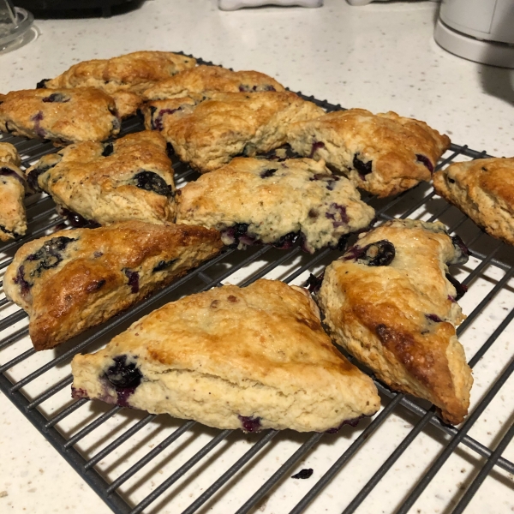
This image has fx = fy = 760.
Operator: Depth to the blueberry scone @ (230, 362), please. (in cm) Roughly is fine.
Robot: 28 centimetres.
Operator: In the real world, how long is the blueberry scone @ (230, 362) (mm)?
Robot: 110 millimetres.
